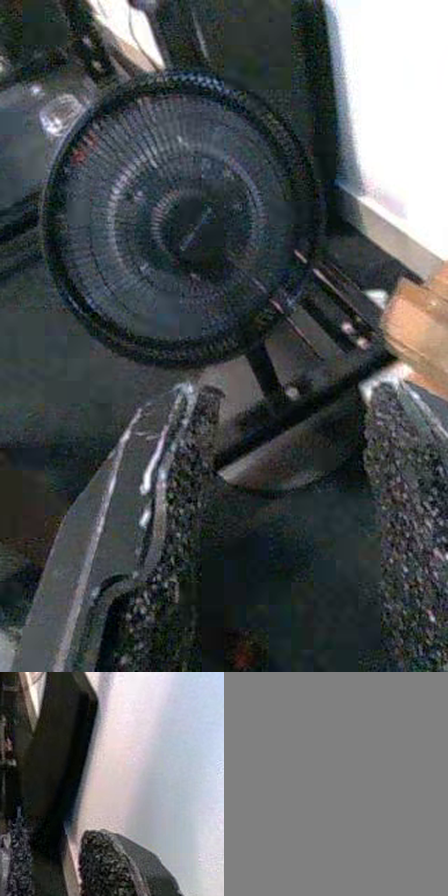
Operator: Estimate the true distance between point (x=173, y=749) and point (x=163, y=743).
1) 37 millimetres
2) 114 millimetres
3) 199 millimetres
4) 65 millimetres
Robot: 1) 37 millimetres
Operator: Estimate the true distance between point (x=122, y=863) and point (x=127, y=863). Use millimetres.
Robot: 1 millimetre
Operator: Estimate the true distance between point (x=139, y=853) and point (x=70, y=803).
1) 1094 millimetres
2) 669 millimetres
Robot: 1) 1094 millimetres
